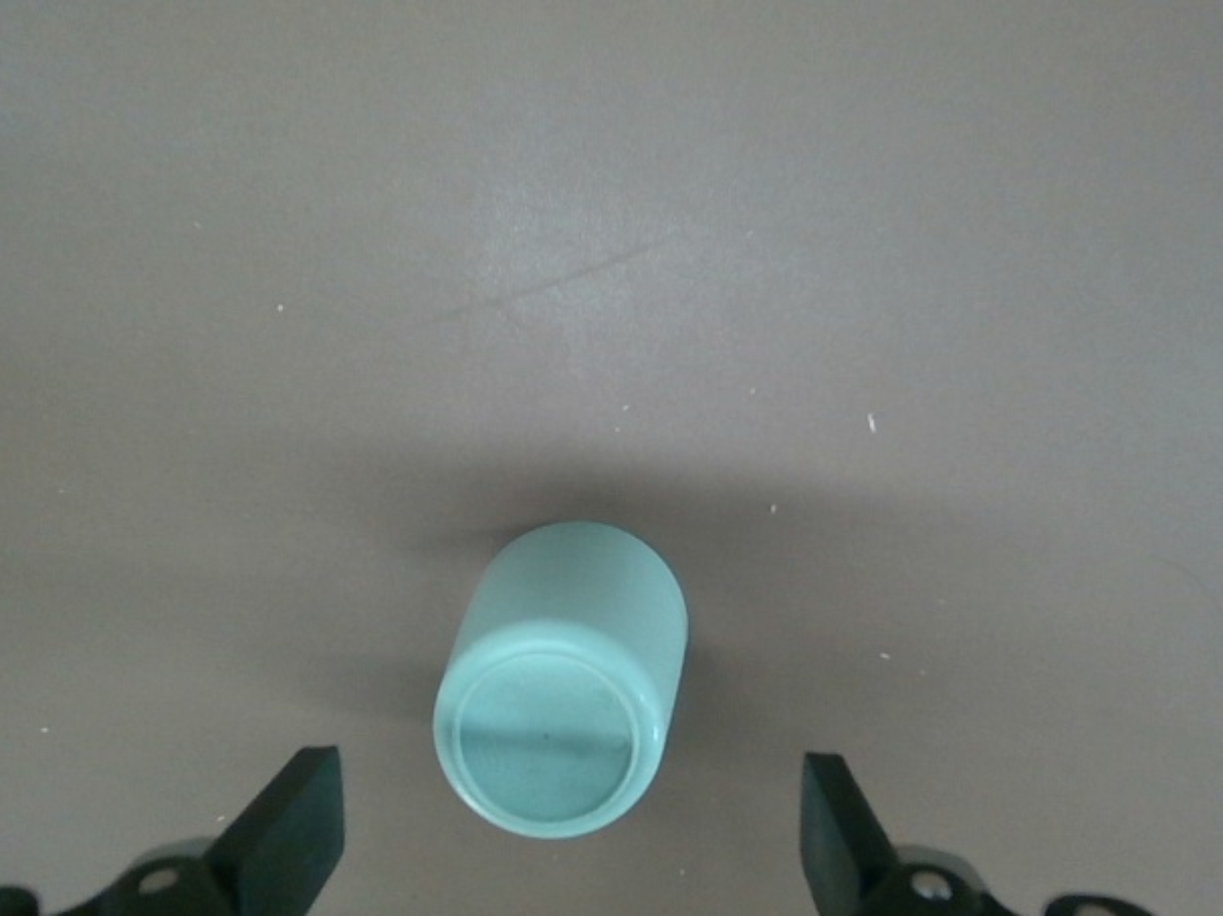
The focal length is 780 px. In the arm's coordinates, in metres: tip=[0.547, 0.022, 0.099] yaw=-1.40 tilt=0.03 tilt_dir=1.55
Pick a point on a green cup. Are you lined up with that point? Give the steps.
Green cup: pixel (566, 676)
Where the gripper would land: (586, 730)
Error right in the picture ≈ -0.005 m
Error up in the picture ≈ 0.014 m
Picture right, in the arm's axes = (cos(yaw), sin(yaw)) = (cos(-1.40), sin(-1.40)) = (0.170, -0.985)
Picture up, in the arm's axes = (-sin(yaw), cos(yaw)) = (0.985, 0.170)
Move = error right * picture right + error up * picture up = -0.005 * (0.170, -0.985) + 0.014 * (0.985, 0.170) = (0.013, 0.007) m
Goal = tip + move = (0.547, 0.022) + (0.013, 0.007) = (0.560, 0.029) m
Distance to move = sqrt(0.013^2 + 0.007^2) = 0.015 m
Lined up (within 0.02 m)? 0.015 < 0.02, so yes
